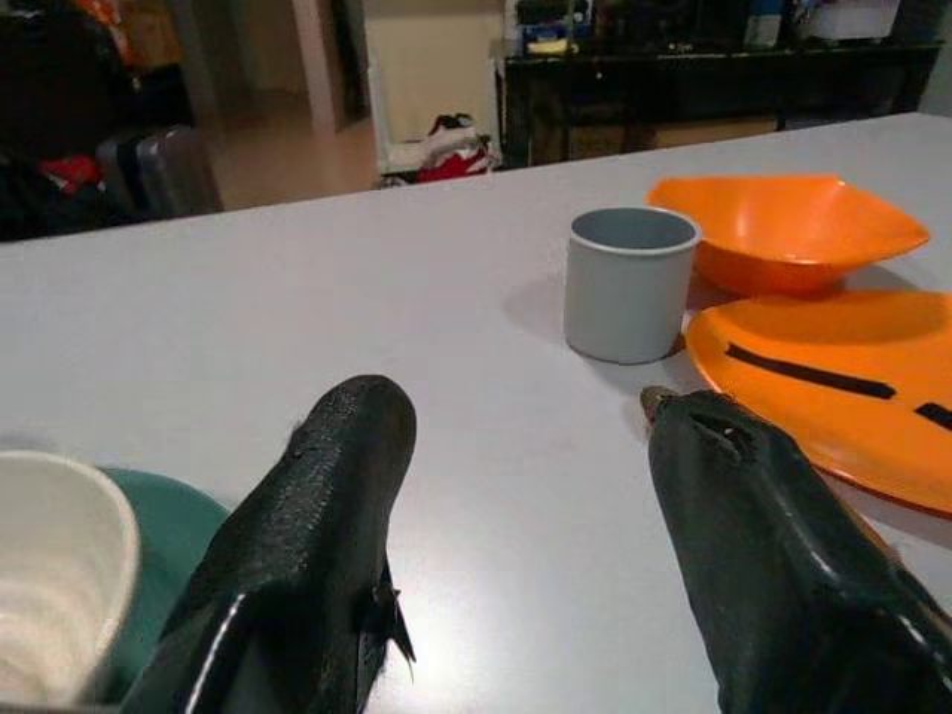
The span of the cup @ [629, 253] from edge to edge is 7.3 centimetres.
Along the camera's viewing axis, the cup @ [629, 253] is 34.7 centimetres out.
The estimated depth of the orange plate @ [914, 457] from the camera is 31.0 centimetres.
